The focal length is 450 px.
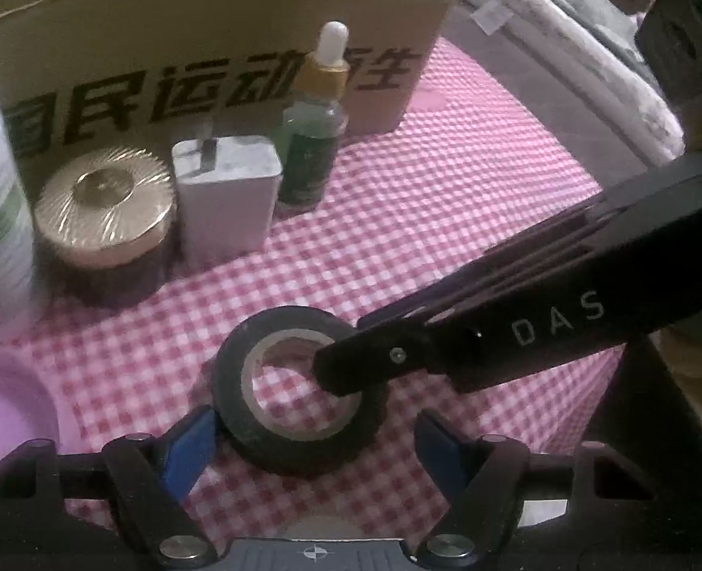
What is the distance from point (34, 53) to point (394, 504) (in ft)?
0.69

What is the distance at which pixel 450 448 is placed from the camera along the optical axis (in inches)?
4.31

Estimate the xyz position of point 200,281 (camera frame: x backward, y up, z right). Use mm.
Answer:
(-185, 2, -63)

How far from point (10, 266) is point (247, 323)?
9.0cm

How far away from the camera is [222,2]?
14.8cm

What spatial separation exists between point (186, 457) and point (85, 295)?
92 mm

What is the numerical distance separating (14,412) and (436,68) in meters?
0.40

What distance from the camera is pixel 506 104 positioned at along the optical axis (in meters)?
0.38

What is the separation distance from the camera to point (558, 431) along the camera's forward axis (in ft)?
0.67

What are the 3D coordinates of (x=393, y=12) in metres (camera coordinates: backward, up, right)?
(-0.197, 0.137, 0.023)

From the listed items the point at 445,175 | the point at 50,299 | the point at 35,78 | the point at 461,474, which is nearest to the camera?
the point at 461,474

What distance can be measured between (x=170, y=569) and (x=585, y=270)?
0.09 metres

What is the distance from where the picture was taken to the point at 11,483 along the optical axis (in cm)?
6.4

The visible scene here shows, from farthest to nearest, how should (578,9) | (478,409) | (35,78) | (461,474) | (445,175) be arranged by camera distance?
(578,9) > (445,175) > (478,409) > (35,78) > (461,474)

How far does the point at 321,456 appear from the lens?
145 mm

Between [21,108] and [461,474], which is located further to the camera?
[21,108]

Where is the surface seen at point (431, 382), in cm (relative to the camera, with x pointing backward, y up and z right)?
(-18.8, -4.1, 3.4)

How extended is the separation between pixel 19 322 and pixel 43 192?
0.05 m

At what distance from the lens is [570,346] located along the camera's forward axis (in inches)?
3.73

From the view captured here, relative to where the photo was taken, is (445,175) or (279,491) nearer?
(279,491)

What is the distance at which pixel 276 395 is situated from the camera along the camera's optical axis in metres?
0.17

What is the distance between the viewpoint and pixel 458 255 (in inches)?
9.39
